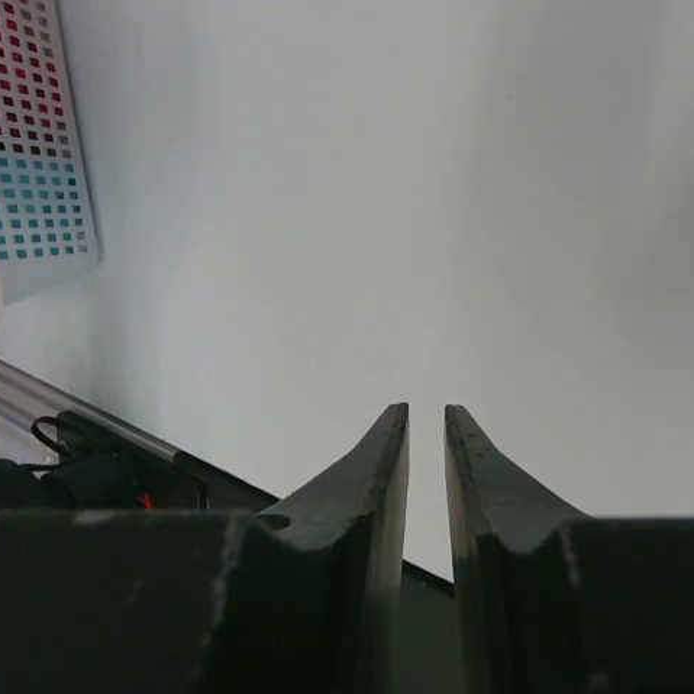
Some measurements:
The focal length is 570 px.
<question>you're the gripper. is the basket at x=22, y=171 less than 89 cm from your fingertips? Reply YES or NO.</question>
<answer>YES.</answer>
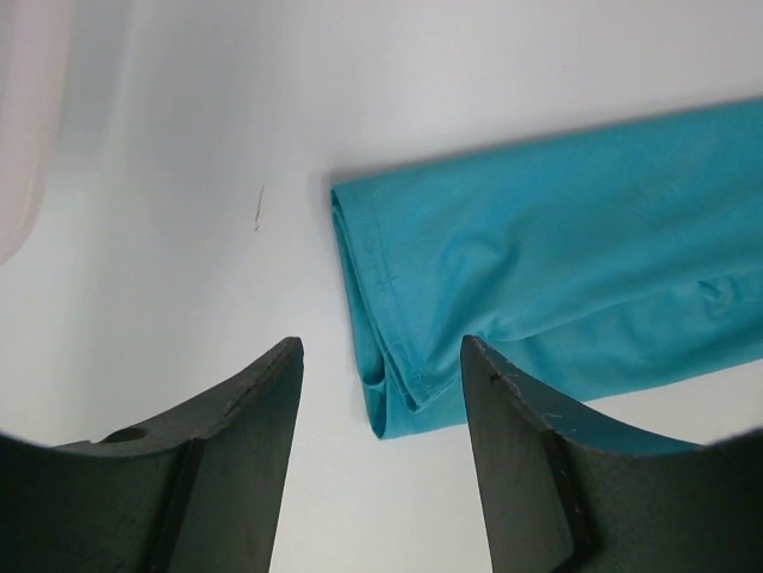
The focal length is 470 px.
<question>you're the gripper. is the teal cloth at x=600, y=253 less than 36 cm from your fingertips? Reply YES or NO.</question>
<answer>YES.</answer>
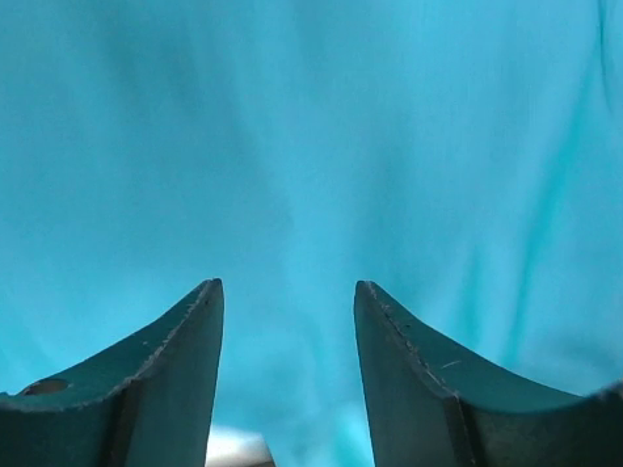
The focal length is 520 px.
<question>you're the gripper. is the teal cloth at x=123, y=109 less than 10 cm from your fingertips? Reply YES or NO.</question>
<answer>YES.</answer>
